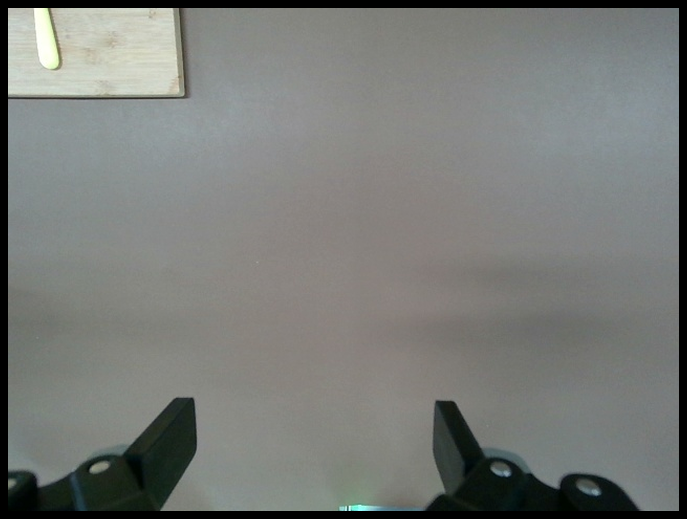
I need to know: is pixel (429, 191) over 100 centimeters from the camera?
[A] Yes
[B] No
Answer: B
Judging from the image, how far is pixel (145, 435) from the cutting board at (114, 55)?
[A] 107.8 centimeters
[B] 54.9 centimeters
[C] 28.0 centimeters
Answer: B
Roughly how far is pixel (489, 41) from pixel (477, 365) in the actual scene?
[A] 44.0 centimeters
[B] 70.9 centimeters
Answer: A
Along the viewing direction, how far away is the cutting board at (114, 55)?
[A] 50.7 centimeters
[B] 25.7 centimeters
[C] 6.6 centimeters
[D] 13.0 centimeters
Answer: A
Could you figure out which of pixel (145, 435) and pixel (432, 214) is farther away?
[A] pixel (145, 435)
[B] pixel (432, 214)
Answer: B
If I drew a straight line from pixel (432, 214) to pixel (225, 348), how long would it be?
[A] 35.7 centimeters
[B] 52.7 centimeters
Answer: A
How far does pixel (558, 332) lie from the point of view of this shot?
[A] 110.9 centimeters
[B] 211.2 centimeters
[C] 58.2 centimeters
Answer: C
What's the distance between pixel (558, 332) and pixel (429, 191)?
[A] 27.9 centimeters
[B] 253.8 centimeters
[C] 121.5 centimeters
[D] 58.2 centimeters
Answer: A
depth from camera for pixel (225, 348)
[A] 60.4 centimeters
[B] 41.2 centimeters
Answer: A
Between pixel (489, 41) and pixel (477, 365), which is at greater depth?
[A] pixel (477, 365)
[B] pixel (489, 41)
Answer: A
